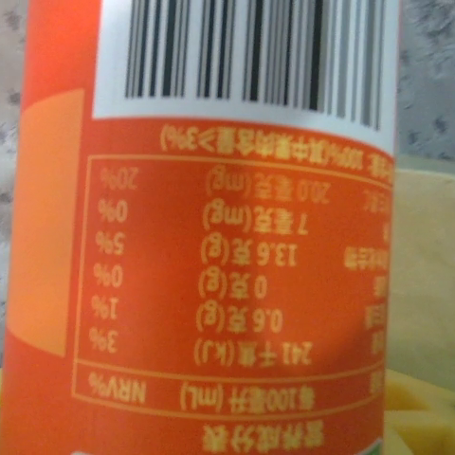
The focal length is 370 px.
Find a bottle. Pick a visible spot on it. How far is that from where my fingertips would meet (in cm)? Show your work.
Where the fingertips would meet: at (177, 368), depth ~ 9.3 cm
Bottle: at (202, 236), depth ~ 4.2 cm
Forward = object depth - fingertip depth = 4.2 - 9.3 = -5.1 cm
Right of the fingertips ~ 0.2 cm
Down from the fingertips ~ -3.4 cm
Total distance = sqrt(forward**2 + right**2 + down**2) = sqrt((-5.1)**2 + 0.2**2 + (-3.4)**2) = 6.1 cm
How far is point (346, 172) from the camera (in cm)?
4.7
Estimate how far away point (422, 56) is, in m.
0.253
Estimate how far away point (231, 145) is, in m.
0.042
